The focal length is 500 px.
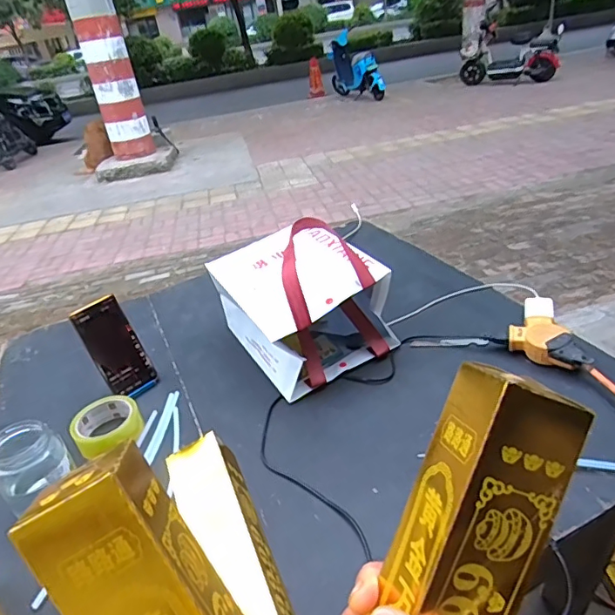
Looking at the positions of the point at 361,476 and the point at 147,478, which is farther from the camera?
the point at 361,476

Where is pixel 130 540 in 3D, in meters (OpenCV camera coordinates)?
(-0.068, 0.089, 0.193)

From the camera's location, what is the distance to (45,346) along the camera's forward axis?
37.35 inches

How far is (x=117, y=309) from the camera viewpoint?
0.79 metres

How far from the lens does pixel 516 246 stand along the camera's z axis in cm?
227.8

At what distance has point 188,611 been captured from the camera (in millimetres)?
199

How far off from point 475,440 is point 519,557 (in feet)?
0.17

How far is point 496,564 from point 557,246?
222.3 cm

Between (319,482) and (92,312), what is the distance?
0.43 meters

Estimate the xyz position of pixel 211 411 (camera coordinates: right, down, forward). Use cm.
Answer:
(-14.2, 15.4, 74.3)

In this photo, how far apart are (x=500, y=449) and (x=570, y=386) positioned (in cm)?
50.1

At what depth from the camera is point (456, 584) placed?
8.48 inches

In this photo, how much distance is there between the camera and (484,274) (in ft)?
6.86

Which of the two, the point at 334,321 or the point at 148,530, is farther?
the point at 334,321

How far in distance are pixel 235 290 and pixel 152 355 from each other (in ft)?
0.75

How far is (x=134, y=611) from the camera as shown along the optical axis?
195 millimetres

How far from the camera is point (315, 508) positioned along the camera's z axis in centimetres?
57.5

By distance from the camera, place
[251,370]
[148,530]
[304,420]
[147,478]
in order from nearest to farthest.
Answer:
[148,530] → [147,478] → [304,420] → [251,370]

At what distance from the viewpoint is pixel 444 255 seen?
2.47 metres

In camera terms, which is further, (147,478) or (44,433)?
(44,433)

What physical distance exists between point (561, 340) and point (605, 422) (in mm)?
120

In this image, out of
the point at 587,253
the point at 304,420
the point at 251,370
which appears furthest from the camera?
the point at 587,253

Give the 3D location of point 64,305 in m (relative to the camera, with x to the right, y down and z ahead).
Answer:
(-1.252, -0.011, 2.589)
